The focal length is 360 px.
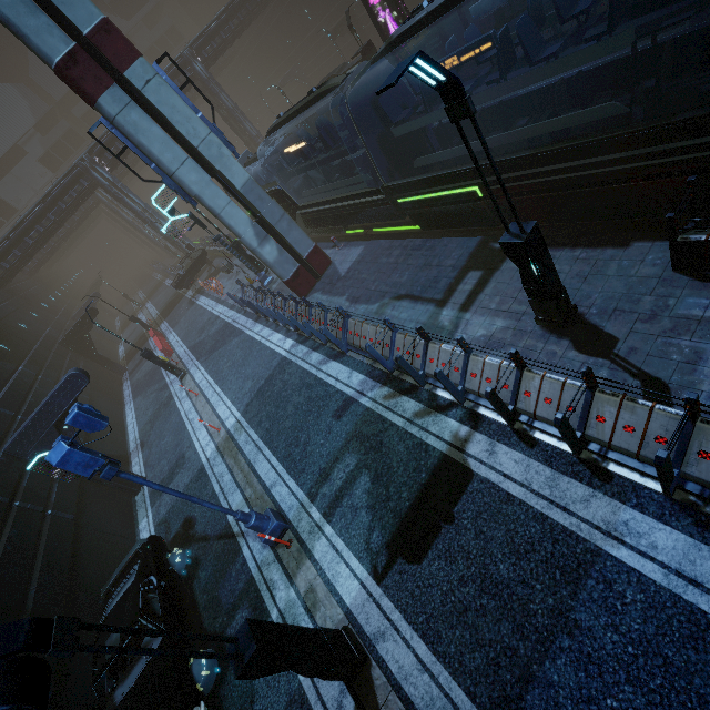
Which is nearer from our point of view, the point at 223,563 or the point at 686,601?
the point at 686,601

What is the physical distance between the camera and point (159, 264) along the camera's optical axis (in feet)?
169

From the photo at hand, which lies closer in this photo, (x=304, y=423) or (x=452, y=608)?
(x=452, y=608)

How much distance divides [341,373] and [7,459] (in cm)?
1214

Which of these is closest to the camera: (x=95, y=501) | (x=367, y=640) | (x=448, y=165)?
(x=367, y=640)

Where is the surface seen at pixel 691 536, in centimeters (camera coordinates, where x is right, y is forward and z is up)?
(435, 458, -234)

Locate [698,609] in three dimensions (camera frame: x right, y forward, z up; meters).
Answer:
(4.08, 4.22, -3.03)

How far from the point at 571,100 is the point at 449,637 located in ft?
38.6

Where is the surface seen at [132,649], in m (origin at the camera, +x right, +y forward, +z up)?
(-2.42, 3.86, -3.20)

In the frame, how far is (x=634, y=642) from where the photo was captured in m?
4.39

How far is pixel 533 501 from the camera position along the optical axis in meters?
5.91

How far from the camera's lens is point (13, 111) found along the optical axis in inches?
2144

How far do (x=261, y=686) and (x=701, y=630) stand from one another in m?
7.41

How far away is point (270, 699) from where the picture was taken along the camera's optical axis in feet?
22.4

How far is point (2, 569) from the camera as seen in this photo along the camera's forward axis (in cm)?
884

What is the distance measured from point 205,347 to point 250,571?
14.4 metres

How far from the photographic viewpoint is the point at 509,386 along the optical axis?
266 inches

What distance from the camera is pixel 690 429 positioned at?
4.59 m

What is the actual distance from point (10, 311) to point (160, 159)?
24.7 metres

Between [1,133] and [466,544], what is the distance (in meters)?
82.7

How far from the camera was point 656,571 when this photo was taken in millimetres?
4602

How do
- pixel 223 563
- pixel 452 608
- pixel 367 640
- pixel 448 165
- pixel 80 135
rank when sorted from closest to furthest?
pixel 452 608
pixel 367 640
pixel 223 563
pixel 448 165
pixel 80 135

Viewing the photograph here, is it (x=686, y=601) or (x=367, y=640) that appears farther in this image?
(x=367, y=640)
